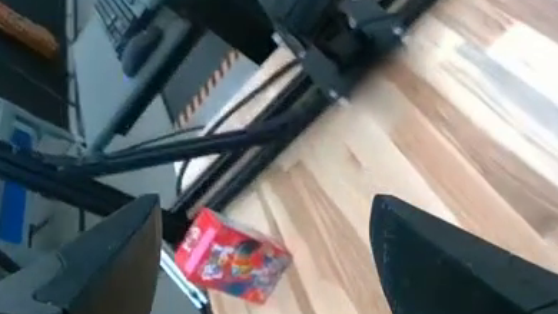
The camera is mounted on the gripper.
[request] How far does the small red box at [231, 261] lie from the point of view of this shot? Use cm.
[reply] 51.8 cm
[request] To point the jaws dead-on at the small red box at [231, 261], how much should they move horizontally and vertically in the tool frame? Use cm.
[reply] 0.6 cm left and 25.6 cm down
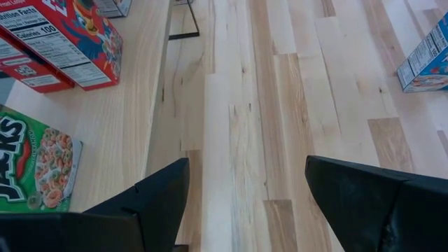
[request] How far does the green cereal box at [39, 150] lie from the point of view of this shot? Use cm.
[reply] 18.5 cm
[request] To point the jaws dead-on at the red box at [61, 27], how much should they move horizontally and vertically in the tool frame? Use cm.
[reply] 14.9 cm left and 7.0 cm up
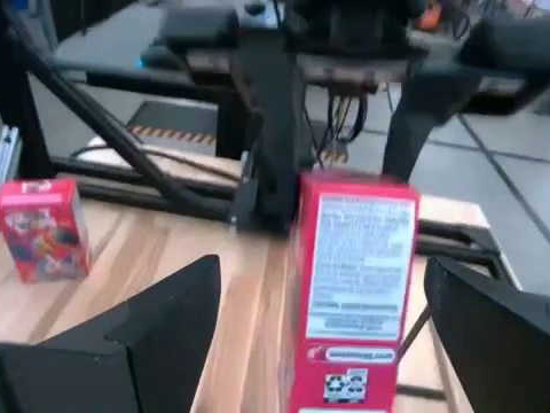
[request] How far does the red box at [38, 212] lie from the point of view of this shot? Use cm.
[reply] 38.9 cm
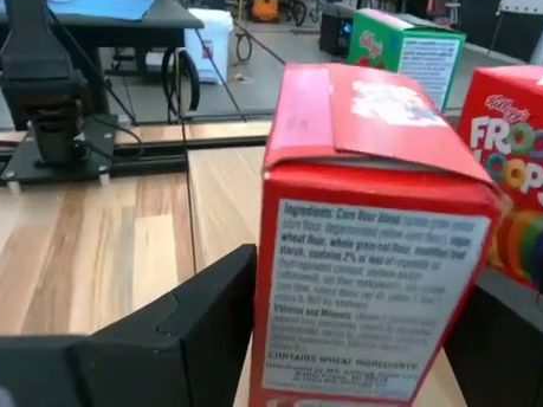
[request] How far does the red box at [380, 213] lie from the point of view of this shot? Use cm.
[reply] 6.6 cm
